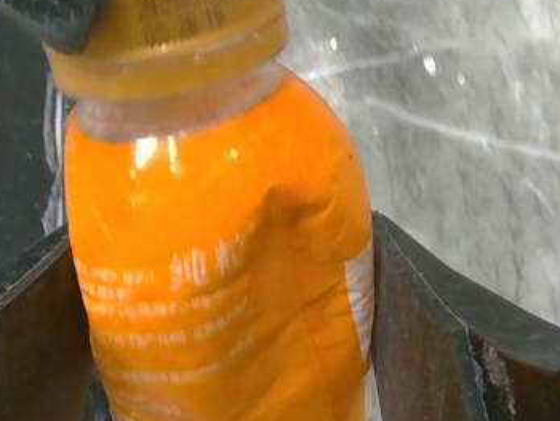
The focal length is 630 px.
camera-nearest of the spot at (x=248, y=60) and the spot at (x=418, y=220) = The spot at (x=248, y=60)
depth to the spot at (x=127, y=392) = 111 millimeters
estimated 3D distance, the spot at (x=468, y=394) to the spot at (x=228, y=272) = 39 millimeters
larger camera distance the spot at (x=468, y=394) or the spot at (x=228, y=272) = The spot at (x=228, y=272)
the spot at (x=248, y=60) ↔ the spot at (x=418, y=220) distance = 203 millimeters
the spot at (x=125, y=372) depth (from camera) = 107 millimeters
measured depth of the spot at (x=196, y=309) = 98 millimeters
